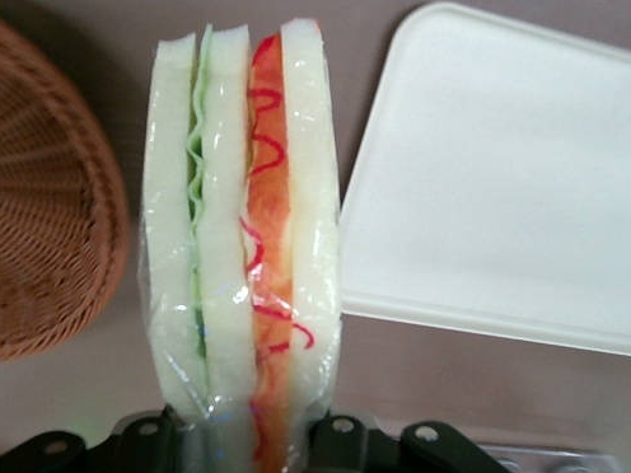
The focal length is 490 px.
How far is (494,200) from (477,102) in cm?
8.8

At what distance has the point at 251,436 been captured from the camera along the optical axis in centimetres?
11.5

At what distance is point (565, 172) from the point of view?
0.41 meters

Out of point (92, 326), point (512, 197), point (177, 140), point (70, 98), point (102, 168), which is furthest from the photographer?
point (92, 326)

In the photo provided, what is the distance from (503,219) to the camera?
42.4 cm

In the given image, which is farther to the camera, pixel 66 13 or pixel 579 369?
pixel 579 369

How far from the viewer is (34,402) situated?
503mm

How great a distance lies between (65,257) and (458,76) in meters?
0.34

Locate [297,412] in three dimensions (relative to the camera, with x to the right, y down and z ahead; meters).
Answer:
(-0.004, 0.041, 0.116)

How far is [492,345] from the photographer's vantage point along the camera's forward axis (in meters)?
0.50

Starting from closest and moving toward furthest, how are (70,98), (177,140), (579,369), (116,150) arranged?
(177,140)
(70,98)
(116,150)
(579,369)

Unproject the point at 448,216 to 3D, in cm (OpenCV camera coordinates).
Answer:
(11.3, -1.7, 41.8)

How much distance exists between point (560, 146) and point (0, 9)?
41.6 cm

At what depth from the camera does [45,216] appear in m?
0.38

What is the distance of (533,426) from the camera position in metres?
0.57

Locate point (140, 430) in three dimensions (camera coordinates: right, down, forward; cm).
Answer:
(-4.1, 4.5, 11.6)

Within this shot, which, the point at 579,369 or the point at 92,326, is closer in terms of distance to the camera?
the point at 92,326

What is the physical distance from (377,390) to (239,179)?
45.6cm

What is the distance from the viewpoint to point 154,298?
11.3 cm

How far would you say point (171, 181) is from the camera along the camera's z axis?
11.5 centimetres

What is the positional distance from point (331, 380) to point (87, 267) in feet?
1.05

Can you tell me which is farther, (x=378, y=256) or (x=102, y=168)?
(x=378, y=256)

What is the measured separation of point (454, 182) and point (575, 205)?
0.11m
